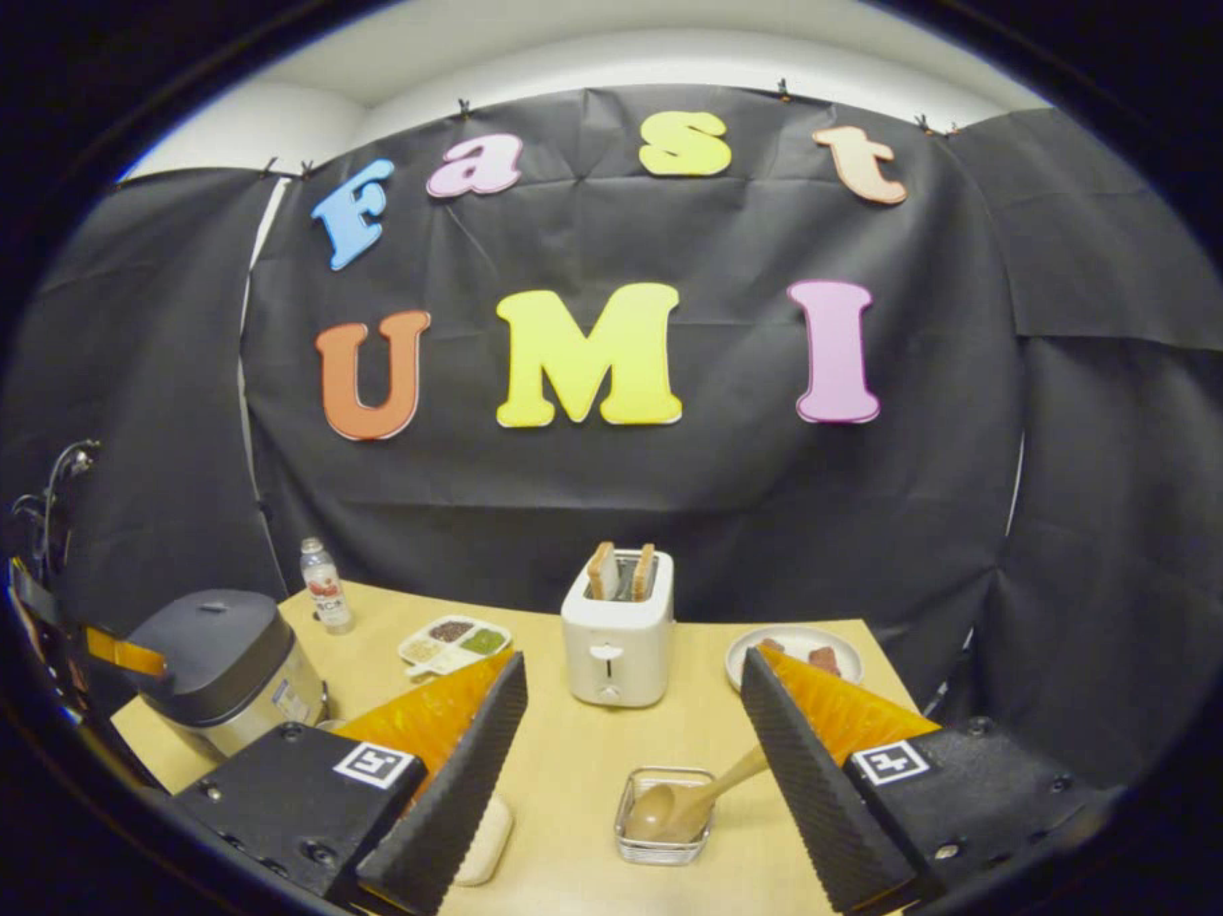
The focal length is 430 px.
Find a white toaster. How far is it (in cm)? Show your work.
Pixel: (615, 627)
Opposite edges: (563, 628), (670, 628)
Apparent span = 670 - 563 = 107 px
Real span ≈ 12.5 cm
Distance = focal length · real span / apparent span = 430 · 12.5 / 107 = 50.2 cm
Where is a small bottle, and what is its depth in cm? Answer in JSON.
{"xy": [318, 564], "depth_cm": 57.9}
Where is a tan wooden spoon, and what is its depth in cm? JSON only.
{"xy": [669, 814], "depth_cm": 25.4}
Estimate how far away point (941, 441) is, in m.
0.735
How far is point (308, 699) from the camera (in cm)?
35.9
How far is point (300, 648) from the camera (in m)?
0.395
